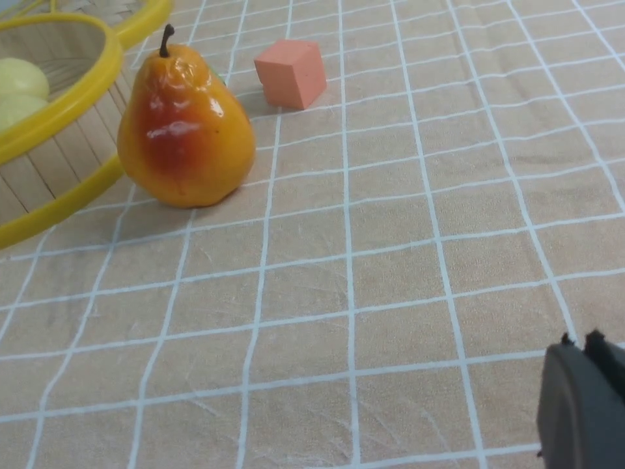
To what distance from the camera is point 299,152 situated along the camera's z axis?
404 millimetres

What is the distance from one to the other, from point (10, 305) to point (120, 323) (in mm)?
81

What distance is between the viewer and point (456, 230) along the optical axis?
0.316 metres

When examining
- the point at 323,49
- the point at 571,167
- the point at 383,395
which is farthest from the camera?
the point at 323,49

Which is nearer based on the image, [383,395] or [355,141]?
[383,395]

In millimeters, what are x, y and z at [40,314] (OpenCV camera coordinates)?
(-154, 45, 345)

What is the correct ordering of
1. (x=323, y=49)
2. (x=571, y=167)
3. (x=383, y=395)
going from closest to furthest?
1. (x=383, y=395)
2. (x=571, y=167)
3. (x=323, y=49)

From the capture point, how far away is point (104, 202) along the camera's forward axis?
0.412m

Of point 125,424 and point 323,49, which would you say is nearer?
point 125,424

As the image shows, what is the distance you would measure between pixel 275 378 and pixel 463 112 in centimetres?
22.7

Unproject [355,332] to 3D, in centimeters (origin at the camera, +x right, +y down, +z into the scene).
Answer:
(2.0, 4.7, 28.1)

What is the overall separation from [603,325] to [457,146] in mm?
156

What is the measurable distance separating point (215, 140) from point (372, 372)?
0.164 metres

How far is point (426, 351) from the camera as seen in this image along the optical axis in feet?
0.866

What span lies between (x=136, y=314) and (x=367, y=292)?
0.414 feet

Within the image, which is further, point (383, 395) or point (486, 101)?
point (486, 101)

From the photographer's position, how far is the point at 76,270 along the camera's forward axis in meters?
0.364

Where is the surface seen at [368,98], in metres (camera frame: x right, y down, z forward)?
(0.042, -0.101, 0.436)

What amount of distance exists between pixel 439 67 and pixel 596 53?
0.111 m

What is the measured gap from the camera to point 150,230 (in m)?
0.377

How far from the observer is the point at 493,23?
47.9cm

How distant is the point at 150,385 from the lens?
0.287 m

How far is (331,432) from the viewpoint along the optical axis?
24.6cm
